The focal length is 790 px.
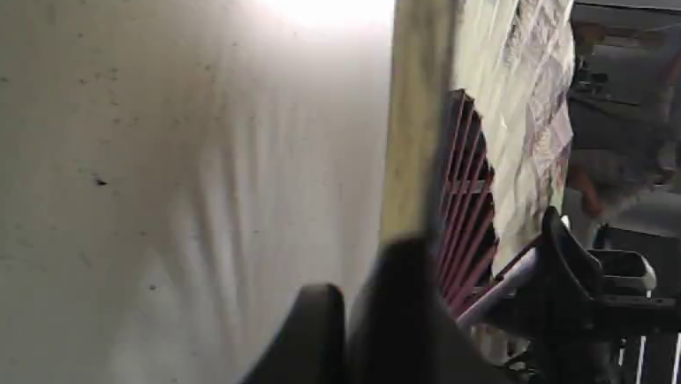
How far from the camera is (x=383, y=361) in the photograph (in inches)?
3.74

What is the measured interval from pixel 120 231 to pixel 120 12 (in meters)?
0.07

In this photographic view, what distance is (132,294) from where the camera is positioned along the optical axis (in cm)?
27.4

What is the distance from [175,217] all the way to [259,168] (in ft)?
0.25

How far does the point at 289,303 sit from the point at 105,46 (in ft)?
0.79

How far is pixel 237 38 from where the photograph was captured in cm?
31.6

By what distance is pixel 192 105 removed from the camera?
29.0cm

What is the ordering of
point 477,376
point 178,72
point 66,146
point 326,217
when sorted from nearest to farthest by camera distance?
point 477,376 < point 66,146 < point 178,72 < point 326,217

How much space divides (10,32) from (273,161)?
19.5 cm

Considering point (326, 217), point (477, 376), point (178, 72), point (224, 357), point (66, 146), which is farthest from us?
point (326, 217)

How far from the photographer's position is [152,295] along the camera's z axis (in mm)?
288

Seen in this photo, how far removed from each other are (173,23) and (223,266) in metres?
0.12

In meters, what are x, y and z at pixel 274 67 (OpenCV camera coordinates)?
(-0.030, -0.056, 0.359)

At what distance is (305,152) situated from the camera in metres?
0.43

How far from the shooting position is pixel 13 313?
0.707 feet

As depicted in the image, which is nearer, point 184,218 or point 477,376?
point 477,376

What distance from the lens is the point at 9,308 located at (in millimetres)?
214

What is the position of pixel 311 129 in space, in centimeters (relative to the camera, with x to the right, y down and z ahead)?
(-1.6, -3.4, 42.9)

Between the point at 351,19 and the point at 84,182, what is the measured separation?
0.27m

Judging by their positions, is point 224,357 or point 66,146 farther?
point 224,357

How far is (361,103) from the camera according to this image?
52.1 centimetres

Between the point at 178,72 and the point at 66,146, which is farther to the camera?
the point at 178,72

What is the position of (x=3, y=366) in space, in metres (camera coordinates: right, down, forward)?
(-0.089, 0.046, 0.216)
